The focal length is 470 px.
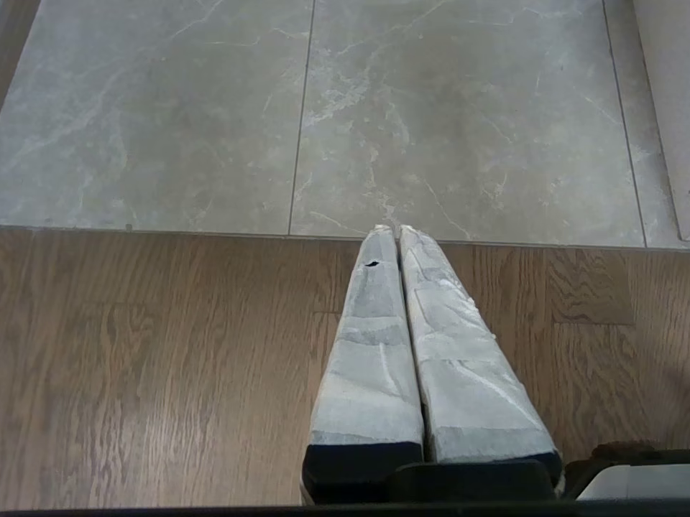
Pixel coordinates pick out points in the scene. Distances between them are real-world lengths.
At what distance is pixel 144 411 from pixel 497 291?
0.588 metres

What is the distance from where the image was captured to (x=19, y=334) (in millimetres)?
764

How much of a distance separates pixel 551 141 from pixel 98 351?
868 millimetres

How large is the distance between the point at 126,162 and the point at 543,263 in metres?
0.767

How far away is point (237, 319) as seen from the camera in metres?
0.762

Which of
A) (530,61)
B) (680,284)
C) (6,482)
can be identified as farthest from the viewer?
(530,61)

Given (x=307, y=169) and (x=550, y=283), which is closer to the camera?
(x=550, y=283)

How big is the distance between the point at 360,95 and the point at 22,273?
2.238ft

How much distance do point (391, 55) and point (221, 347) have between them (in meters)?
0.655

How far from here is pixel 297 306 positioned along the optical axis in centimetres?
76.6

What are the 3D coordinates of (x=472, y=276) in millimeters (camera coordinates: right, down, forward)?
(212, 32, 772)

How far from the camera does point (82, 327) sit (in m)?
0.766

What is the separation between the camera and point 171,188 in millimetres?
853

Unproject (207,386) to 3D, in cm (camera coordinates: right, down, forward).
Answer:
(-21.3, 20.0, 72.4)

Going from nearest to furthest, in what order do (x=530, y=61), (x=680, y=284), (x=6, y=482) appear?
(x=6, y=482), (x=680, y=284), (x=530, y=61)

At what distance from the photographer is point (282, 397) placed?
0.714 meters

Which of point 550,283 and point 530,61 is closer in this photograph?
point 550,283

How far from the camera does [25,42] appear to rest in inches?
38.87

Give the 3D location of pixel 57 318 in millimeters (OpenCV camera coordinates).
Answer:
(-473, 99, 772)

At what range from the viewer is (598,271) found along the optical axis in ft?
2.519

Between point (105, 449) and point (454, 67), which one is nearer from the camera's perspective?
point (105, 449)

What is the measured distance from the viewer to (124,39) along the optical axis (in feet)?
3.233

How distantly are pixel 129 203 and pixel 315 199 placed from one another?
1.095 feet
